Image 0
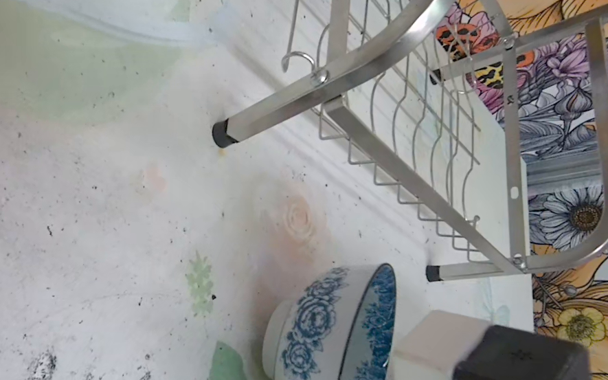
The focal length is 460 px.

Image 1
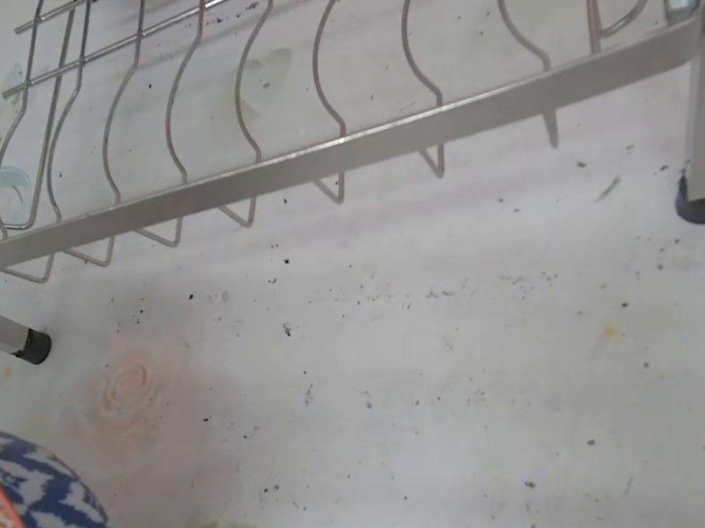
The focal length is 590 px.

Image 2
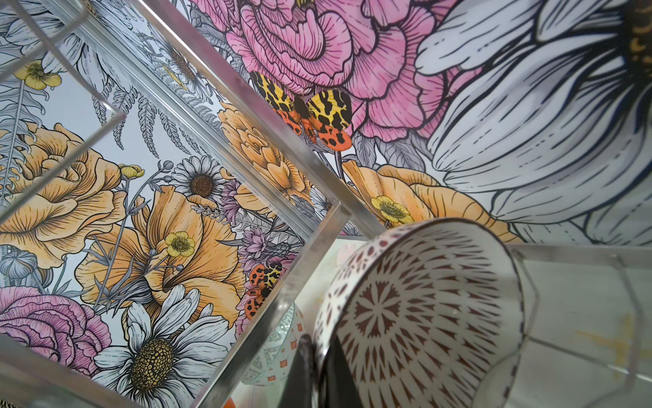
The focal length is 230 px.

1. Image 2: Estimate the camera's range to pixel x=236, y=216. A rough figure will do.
The camera is 24 inches from pixel x=236, y=216.
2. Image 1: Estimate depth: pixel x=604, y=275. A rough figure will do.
That's 8 inches.
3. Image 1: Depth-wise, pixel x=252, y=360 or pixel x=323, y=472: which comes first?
Pixel x=323, y=472.
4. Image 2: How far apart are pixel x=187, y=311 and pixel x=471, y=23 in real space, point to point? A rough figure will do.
~26 inches
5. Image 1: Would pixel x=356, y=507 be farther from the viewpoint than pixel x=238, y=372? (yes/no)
No
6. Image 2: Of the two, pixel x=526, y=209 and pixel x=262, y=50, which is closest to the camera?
Pretty sure it's pixel x=526, y=209.
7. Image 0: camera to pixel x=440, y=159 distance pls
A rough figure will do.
Approximately 24 inches.
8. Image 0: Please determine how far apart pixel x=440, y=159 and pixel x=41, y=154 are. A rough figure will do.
My estimate is 19 inches.
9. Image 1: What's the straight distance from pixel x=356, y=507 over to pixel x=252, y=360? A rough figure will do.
Looks like 3 inches.
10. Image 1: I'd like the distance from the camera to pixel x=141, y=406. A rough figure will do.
That's 11 inches.
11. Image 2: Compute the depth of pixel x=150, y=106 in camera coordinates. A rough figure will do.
Depth: 21 inches.
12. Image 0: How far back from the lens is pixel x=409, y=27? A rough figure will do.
The depth is 9 inches.
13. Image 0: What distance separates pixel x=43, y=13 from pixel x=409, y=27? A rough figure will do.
I get 7 inches.
